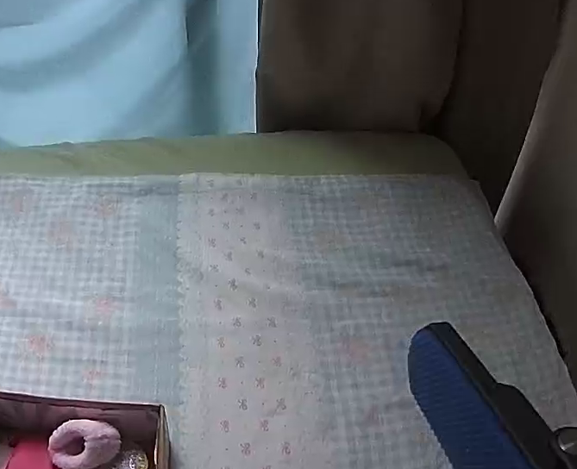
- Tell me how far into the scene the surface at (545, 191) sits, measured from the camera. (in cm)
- ~97.4 cm
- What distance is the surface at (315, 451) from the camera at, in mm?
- ~612 mm
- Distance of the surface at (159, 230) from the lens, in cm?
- ~82.6 cm
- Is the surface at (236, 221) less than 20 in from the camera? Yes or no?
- no
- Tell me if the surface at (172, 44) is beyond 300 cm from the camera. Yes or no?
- no
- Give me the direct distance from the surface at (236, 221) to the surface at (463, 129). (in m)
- ~0.523 m
